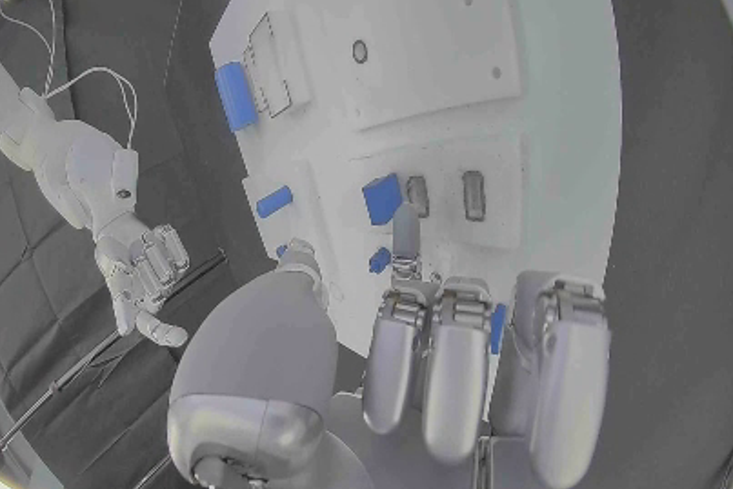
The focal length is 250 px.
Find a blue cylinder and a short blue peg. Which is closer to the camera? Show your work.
Blue cylinder: pixel (235, 95), depth ≈ 21.5 cm
Short blue peg: pixel (384, 199), depth ≈ 14.2 cm
Depths: 14.2 < 21.5
Answer: short blue peg
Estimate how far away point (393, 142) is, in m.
0.146
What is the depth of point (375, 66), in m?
0.124
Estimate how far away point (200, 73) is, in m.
0.320
